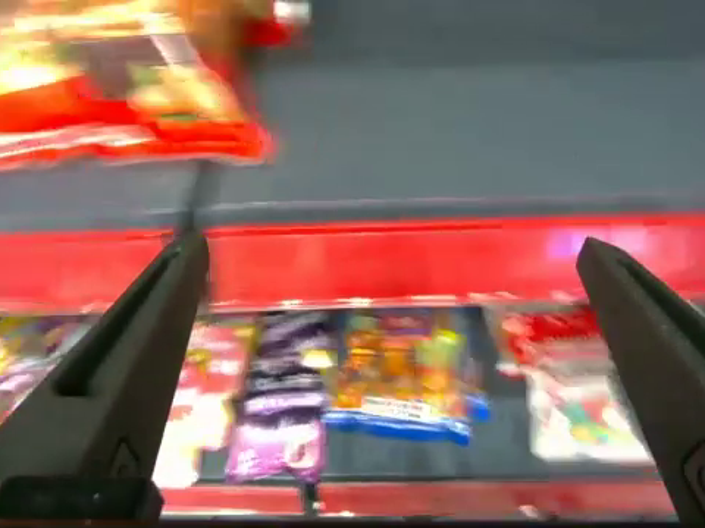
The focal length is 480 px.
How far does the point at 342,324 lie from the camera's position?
0.64m

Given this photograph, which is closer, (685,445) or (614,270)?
(685,445)

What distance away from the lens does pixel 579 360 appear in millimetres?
562

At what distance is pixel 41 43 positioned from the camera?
0.23 m

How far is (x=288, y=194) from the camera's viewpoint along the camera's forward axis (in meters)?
0.22

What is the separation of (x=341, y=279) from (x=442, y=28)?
0.20m

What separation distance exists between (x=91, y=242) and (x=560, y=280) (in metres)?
0.21

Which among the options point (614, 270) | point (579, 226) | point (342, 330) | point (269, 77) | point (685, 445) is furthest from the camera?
point (342, 330)

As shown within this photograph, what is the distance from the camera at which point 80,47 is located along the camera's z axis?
0.22m

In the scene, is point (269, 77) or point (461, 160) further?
point (269, 77)

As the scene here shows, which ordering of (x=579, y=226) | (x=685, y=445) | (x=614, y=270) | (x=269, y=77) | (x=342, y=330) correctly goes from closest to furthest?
(x=685, y=445) < (x=614, y=270) < (x=579, y=226) < (x=269, y=77) < (x=342, y=330)

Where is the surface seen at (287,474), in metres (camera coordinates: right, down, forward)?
(-0.076, 0.247, 0.559)

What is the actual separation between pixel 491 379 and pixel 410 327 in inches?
4.65

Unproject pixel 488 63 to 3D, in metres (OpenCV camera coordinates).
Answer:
(0.083, -0.122, 0.291)

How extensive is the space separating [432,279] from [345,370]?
0.40 m

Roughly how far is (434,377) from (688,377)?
510mm

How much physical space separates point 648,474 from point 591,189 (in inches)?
17.49

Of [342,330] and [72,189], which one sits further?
[342,330]

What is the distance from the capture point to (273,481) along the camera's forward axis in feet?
1.82

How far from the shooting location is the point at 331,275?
226 mm

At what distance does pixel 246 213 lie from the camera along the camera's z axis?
220 millimetres

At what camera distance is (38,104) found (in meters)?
0.24

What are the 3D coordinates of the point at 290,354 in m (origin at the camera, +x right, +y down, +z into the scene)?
(-0.085, 0.123, 0.653)
